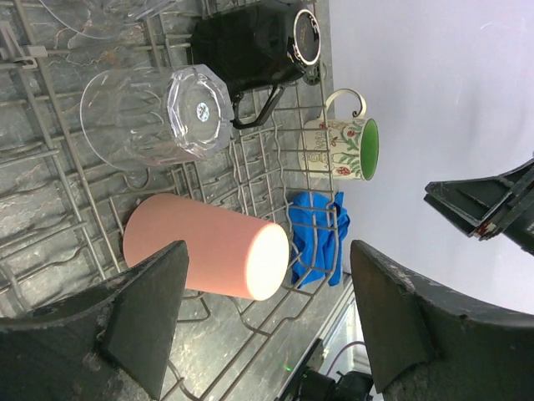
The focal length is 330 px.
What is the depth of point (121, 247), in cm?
29.1
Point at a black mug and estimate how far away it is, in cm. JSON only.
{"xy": [260, 45], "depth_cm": 29.0}
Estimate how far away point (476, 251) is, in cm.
68.6
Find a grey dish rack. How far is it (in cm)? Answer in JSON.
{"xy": [68, 205], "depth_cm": 25.2}
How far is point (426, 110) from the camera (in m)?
0.633
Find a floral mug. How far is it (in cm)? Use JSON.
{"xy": [349, 141], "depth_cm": 50.8}
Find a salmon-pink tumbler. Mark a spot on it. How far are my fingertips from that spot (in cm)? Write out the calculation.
Where the fingertips would meet: pixel (267, 242), depth ≈ 14.9 cm
Salmon-pink tumbler: pixel (238, 251), depth ≈ 23.4 cm
Forward = object depth − fingertip depth = 23.4 − 14.9 = 8.5 cm
Right of the fingertips ≈ -2.2 cm
Down from the fingertips ≈ 1.7 cm
Total distance = √(forward² + right² + down²) = √(8.5² + (-2.2)² + 1.7²) = 8.9 cm
